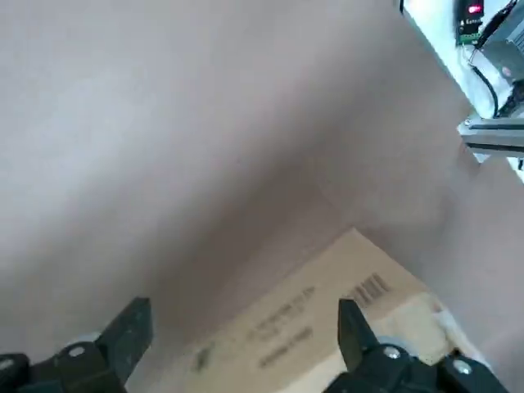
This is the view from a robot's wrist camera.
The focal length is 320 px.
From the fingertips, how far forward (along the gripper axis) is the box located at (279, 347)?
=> Roughly 225mm
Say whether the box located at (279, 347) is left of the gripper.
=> No
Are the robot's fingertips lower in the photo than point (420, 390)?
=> No
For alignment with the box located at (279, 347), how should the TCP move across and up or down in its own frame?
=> 25mm right; 164mm down
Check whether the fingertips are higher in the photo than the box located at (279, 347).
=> Yes
